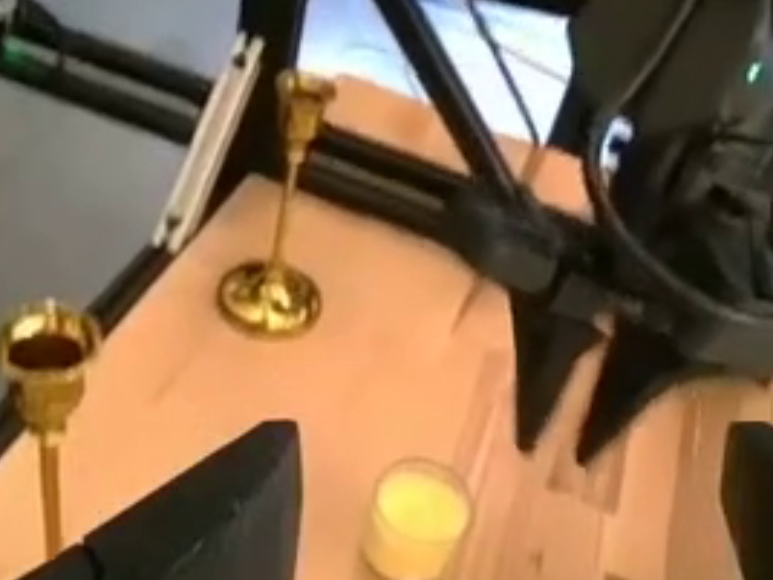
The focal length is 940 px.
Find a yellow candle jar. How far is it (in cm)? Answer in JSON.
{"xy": [419, 497], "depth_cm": 47.4}
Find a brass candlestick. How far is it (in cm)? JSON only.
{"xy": [50, 339], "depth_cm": 29.6}
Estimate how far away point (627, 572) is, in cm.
51.6
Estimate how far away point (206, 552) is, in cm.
7.3
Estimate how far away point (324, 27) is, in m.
0.776
